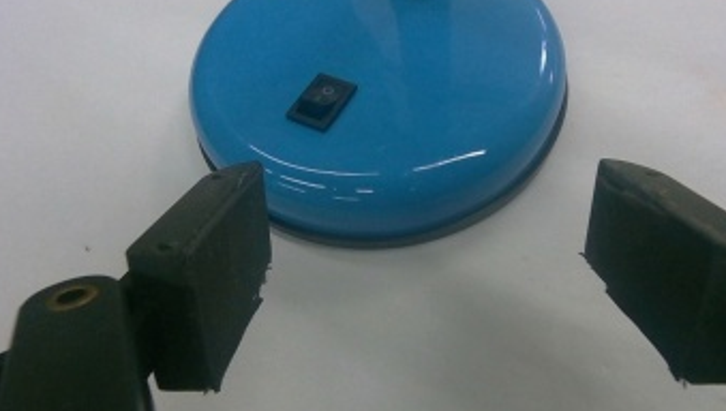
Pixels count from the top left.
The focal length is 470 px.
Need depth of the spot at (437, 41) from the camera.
about 16.2 centimetres
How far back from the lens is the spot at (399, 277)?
about 14.8 centimetres
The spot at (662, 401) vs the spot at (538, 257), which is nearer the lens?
the spot at (662, 401)
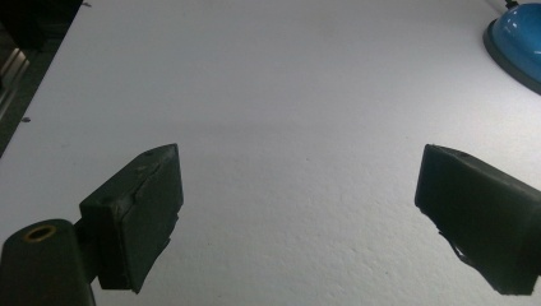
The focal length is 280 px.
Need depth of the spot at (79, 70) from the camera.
about 18.9 centimetres
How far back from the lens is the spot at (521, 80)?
about 24.0 centimetres
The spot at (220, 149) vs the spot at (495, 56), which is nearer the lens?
the spot at (220, 149)
